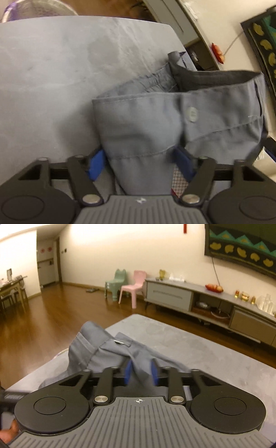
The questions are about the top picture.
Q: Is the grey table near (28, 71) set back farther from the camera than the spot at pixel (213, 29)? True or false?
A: false
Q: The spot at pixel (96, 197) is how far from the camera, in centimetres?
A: 6.1 centimetres
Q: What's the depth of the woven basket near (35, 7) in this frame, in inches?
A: 14.0 inches
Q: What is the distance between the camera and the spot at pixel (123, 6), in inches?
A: 54.6 inches
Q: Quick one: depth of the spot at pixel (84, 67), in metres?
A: 0.181 metres
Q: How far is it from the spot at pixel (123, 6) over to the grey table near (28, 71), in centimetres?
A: 159.8 centimetres
